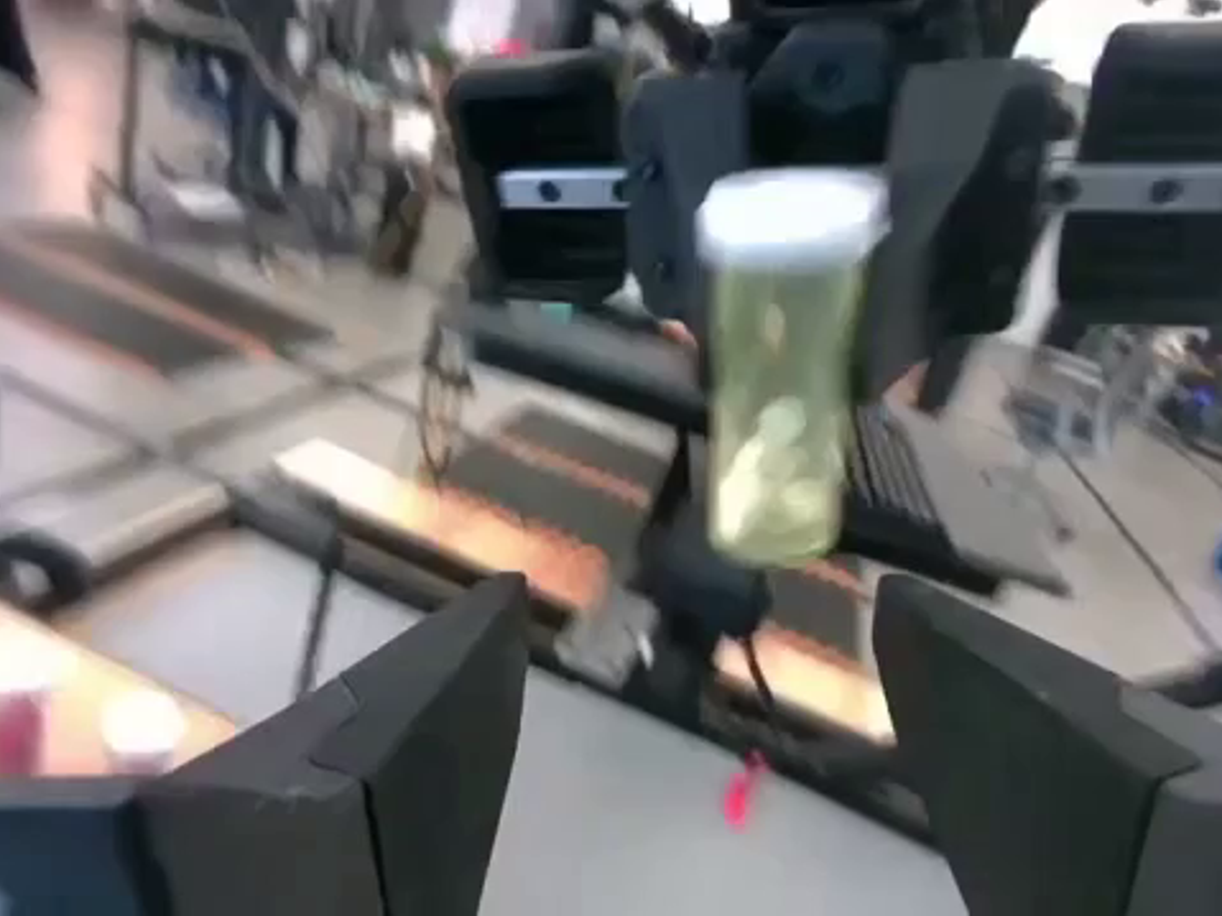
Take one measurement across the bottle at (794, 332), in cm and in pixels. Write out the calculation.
Real size ~ 6.5 cm
Opposite edges: (794, 169), (794, 567)
Apparent size = 567 - 169 = 398 px
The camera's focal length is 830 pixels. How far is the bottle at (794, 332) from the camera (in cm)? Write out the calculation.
Distance from the camera = focal length * real size / apparent size = 830 * 6.5 / 398 = 13.6 cm
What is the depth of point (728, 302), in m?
0.13
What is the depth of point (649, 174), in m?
0.19
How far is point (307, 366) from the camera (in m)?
3.39
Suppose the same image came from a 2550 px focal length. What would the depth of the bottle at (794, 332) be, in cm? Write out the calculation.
Distance from the camera = focal length * real size / apparent size = 2550 * 6.5 / 398 = 41.6 cm
